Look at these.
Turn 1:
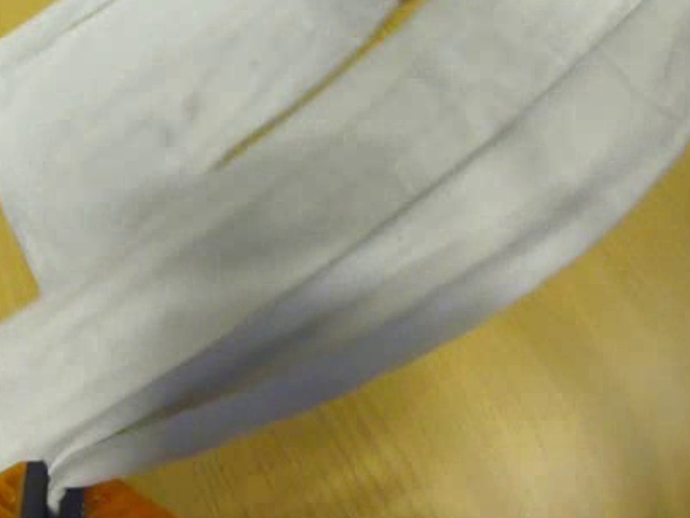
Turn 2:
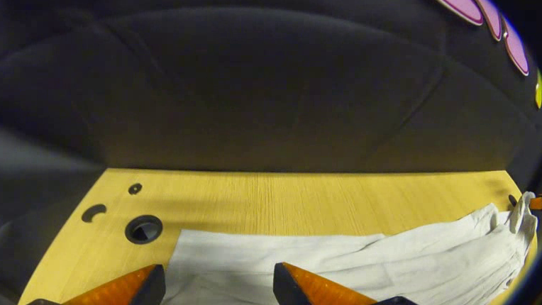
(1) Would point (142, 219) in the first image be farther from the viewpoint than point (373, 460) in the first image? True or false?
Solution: True
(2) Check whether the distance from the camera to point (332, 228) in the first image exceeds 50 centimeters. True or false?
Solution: False
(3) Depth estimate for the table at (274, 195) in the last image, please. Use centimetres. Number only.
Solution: 31.5
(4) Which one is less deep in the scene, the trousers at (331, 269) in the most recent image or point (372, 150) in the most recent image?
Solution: trousers at (331, 269) in the most recent image
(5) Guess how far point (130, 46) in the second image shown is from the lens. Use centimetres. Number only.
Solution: 15.8
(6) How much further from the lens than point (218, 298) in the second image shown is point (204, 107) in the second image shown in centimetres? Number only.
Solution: 6.1
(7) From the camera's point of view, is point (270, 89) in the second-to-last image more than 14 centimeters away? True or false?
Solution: True
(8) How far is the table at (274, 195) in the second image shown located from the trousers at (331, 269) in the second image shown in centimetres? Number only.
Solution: 14.3
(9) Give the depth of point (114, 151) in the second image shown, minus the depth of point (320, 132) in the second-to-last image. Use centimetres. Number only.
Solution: 3.7
